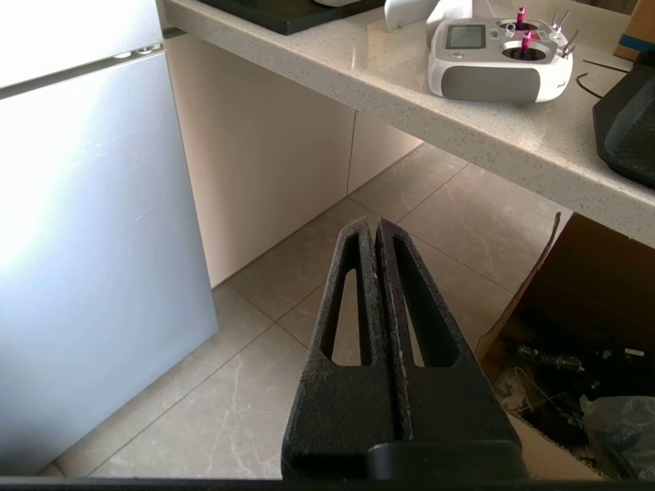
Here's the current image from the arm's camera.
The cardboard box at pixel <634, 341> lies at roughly 44.1 inches from the camera.
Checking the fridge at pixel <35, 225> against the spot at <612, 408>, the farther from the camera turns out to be the spot at <612, 408>.
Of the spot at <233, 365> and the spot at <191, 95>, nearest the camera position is the spot at <191, 95>.
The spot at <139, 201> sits 31.4 inches from the camera.
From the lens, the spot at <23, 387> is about 31.7 inches away.
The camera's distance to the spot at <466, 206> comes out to 66.4 inches.
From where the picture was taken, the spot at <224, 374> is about 44.9 inches away.
